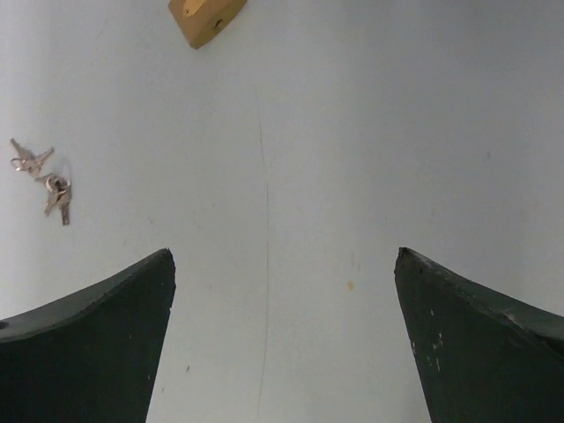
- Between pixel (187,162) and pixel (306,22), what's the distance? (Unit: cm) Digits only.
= 14.6
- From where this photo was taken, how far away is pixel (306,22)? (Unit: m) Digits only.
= 0.277
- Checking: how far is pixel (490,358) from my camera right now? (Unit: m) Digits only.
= 0.080
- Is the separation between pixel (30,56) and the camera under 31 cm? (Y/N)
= N
